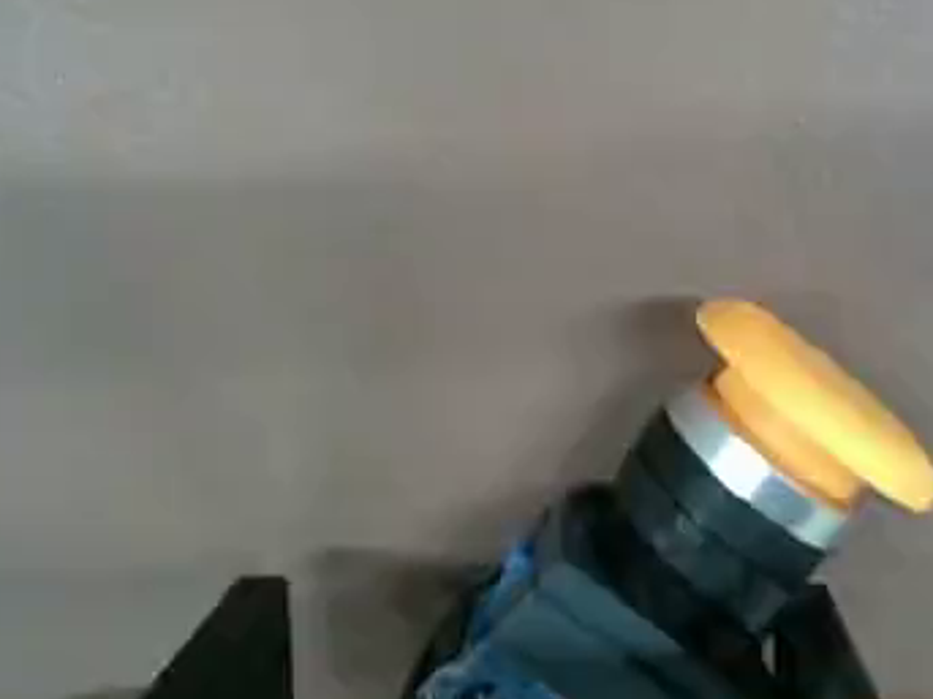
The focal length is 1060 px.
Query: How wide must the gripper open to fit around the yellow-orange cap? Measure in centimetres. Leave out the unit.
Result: 1.3
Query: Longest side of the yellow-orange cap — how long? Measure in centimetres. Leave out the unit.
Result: 3.3
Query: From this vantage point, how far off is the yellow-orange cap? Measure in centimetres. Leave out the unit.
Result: 12.0
